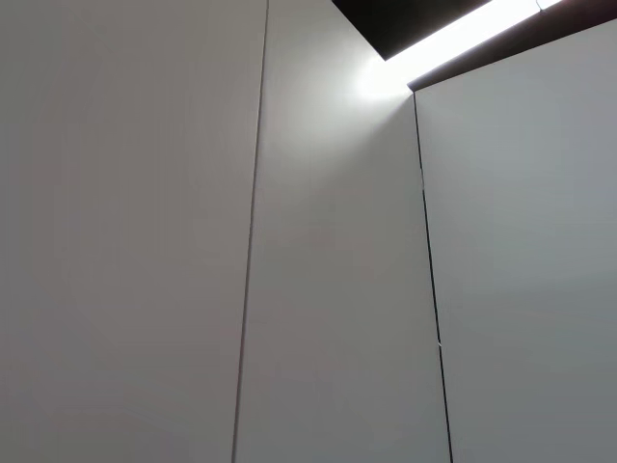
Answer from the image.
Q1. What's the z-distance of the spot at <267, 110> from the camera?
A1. Roughly 69.4 cm.

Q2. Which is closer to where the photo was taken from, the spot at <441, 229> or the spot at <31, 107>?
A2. The spot at <31, 107> is in front.

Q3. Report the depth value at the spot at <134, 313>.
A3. Looks like 45.4 cm.

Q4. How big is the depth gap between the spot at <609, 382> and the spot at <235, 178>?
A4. Estimated 15.2 cm.

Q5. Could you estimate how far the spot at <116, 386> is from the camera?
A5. Maybe 42.4 cm.

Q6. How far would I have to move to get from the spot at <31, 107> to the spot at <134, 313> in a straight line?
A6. roughly 16.8 cm

